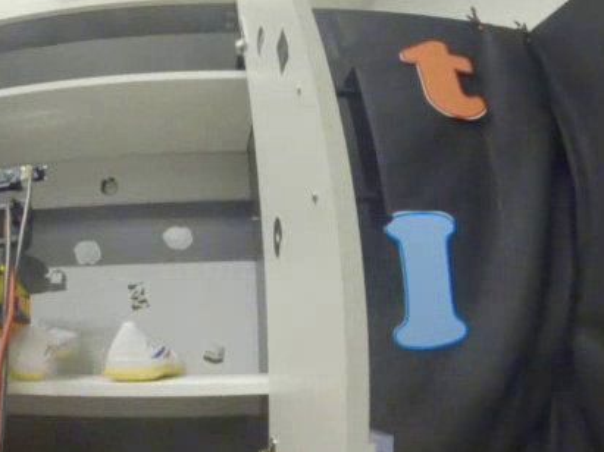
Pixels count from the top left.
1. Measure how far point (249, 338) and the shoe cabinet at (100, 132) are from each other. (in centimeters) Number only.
48.8
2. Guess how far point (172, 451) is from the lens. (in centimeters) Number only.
67.3
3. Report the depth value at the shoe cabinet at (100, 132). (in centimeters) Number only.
74.9
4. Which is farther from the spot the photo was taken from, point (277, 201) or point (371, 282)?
point (371, 282)
